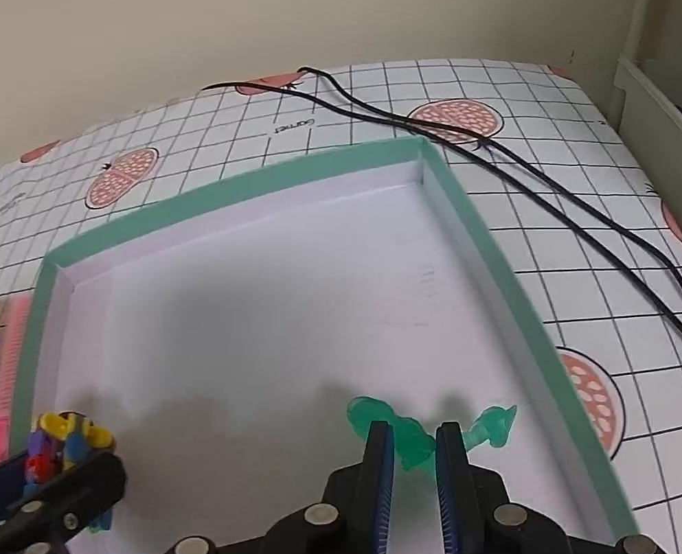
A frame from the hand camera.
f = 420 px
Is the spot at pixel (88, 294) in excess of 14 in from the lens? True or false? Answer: false
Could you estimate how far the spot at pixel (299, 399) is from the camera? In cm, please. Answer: It's about 16.3 cm away.
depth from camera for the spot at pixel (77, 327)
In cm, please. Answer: I'd estimate 20.8 cm.
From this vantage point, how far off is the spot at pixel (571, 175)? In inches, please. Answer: Around 9.0 in.
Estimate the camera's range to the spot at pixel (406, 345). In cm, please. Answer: About 17.1 cm.
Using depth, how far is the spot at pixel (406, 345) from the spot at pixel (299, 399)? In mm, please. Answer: Best guess: 49 mm.
